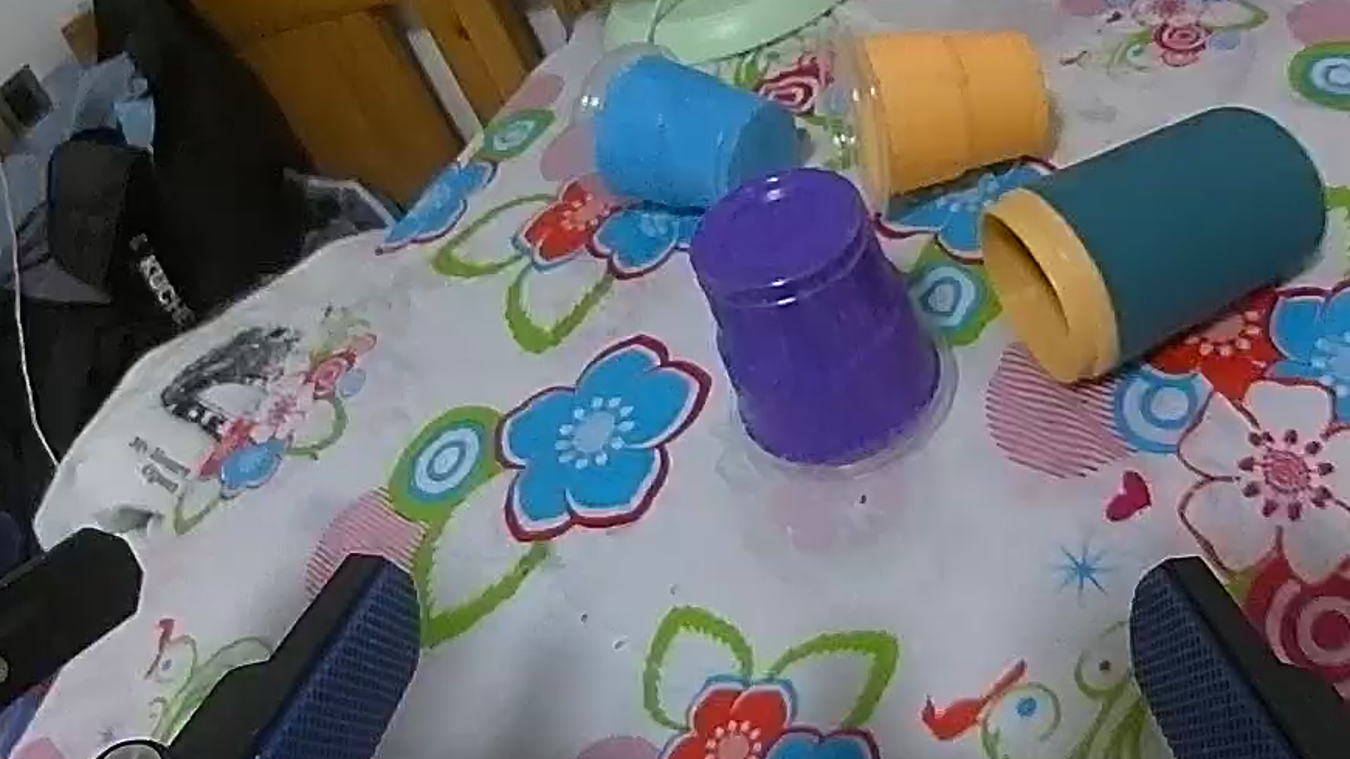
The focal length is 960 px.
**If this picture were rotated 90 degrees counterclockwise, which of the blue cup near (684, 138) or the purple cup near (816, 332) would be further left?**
the blue cup

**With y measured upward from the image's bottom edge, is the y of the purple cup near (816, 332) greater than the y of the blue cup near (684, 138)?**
no

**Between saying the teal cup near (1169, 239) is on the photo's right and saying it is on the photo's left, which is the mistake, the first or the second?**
the second

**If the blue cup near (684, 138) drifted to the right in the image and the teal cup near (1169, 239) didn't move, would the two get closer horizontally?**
yes

